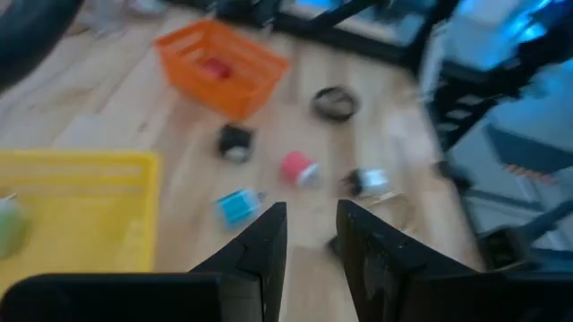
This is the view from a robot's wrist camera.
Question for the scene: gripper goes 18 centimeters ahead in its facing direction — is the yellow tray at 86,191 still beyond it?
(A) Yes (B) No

B

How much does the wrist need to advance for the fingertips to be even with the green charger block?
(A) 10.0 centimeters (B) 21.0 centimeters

A

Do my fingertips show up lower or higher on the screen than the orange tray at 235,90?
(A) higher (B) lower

B

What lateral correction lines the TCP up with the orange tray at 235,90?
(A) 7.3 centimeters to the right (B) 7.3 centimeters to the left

B

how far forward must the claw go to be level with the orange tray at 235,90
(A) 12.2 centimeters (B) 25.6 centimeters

B

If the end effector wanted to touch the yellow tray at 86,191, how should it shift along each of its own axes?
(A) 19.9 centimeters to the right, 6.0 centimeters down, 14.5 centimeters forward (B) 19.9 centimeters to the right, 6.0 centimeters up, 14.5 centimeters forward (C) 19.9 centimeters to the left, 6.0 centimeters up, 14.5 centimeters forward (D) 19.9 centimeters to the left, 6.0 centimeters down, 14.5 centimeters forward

D

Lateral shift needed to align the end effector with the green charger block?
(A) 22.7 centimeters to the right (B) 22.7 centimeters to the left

B

